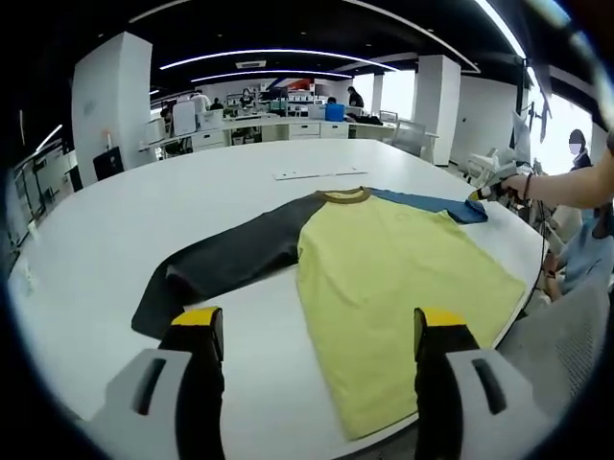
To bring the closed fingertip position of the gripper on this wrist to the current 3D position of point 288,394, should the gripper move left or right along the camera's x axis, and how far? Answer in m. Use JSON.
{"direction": "left", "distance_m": 0.023}

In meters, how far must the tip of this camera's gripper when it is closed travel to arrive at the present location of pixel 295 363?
0.096

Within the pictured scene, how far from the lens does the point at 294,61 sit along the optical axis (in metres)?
5.084

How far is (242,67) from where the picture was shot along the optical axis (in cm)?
467.8

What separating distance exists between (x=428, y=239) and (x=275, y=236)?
0.271 m

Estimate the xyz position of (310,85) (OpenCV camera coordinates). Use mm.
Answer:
(-203, -4782, 5794)

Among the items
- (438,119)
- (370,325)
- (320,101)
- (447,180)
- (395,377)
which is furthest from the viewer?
(320,101)

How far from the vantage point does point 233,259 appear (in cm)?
27.3

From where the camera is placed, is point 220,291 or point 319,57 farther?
point 319,57

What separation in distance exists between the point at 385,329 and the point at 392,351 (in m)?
0.028

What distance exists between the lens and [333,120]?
98.02 inches

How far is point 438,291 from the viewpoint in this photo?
0.233m

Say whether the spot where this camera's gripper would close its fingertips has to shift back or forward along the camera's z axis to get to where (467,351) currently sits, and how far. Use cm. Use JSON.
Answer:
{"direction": "back", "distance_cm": 7.0}

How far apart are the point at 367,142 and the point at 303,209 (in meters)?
0.890

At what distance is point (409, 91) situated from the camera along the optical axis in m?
4.330

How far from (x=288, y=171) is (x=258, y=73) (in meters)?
7.107

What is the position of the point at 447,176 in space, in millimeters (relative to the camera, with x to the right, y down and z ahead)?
(534, -195, 684)

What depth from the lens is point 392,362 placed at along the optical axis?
0.159 m

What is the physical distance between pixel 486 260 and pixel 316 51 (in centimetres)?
588.5

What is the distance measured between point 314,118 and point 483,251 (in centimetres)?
296.2

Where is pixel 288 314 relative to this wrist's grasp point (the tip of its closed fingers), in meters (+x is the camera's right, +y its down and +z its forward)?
(-0.029, 0.052, 0.088)

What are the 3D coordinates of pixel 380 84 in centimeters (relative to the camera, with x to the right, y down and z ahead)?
(209.6, -457.7, 523.5)

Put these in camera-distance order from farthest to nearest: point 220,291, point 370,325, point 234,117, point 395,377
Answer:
point 234,117, point 220,291, point 370,325, point 395,377

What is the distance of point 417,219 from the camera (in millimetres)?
381

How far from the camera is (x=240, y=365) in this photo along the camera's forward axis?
0.507 ft

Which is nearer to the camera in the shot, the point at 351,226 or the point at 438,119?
the point at 351,226
